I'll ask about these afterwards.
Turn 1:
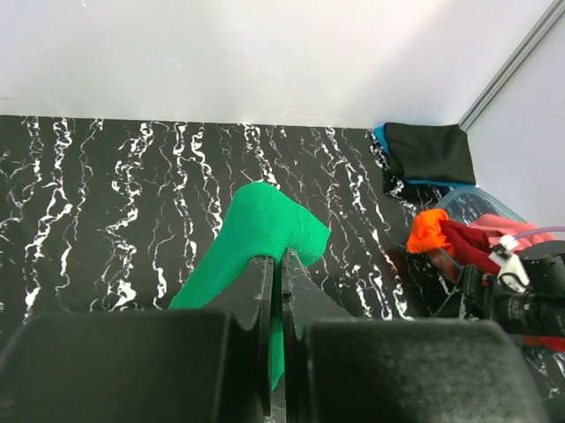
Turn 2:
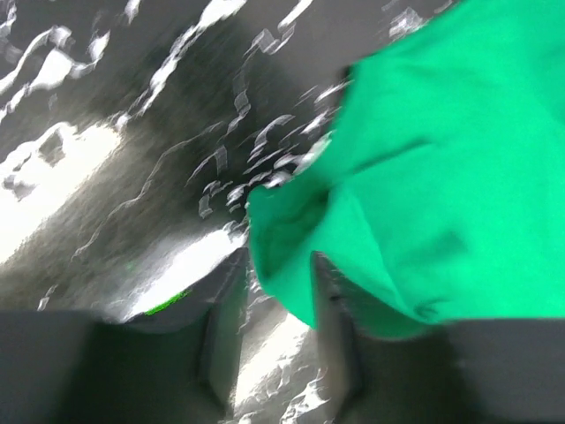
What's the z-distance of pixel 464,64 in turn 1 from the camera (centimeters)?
84.4 cm
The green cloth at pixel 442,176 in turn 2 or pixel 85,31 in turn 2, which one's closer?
pixel 85,31 in turn 2
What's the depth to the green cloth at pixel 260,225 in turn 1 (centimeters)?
15.4 cm
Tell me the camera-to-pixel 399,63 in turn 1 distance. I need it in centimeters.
79.8 cm
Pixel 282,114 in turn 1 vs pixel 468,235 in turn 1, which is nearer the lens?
pixel 468,235 in turn 1
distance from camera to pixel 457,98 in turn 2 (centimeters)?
30.4 cm
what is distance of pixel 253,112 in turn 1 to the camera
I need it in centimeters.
81.6 cm
